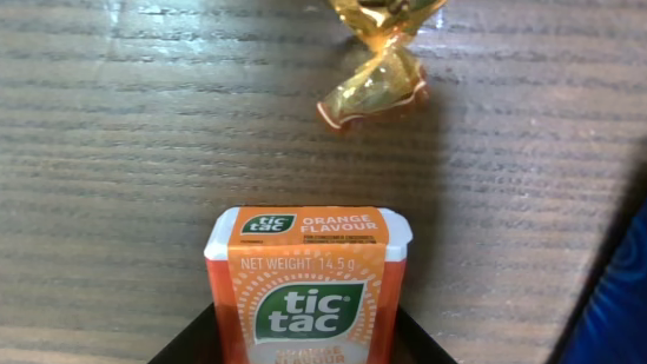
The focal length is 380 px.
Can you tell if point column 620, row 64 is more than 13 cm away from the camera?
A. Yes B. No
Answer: B. No
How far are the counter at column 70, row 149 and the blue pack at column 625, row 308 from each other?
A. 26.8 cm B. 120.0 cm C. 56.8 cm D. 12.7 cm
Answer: D. 12.7 cm
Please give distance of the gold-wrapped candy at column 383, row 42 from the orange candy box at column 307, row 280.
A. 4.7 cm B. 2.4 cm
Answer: A. 4.7 cm
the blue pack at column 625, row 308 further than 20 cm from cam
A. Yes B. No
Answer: B. No
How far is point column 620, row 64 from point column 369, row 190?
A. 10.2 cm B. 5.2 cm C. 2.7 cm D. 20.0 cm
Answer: B. 5.2 cm
